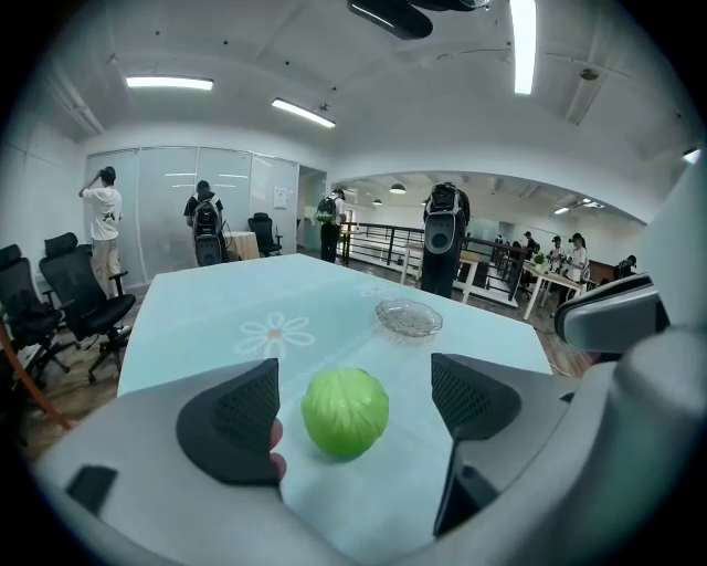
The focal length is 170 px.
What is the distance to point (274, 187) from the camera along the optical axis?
289.9 centimetres

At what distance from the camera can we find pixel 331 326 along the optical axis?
350 mm

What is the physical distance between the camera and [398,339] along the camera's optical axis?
325mm

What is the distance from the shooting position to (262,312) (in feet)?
1.213

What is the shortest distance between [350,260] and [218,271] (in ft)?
11.730

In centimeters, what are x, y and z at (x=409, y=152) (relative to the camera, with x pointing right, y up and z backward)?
(104.1, 242.2, -255.5)

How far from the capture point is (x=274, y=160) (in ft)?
8.846

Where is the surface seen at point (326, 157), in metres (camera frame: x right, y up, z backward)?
(-0.639, 2.989, -3.431)

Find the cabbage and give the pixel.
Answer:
(346, 411)

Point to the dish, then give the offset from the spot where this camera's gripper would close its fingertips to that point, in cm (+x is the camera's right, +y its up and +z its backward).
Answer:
(409, 318), offset (12.7, -3.5, -27.6)

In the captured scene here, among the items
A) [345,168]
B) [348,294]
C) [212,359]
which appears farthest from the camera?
[345,168]

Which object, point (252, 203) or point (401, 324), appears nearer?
point (401, 324)

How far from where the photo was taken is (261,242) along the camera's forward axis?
2.824 meters

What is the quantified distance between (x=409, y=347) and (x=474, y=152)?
3313 millimetres

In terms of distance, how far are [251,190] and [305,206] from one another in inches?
70.47

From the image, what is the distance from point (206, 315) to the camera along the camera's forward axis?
1.027ft

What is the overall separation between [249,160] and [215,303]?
3411mm

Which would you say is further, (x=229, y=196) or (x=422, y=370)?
(x=229, y=196)

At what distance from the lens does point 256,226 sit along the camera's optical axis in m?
2.716
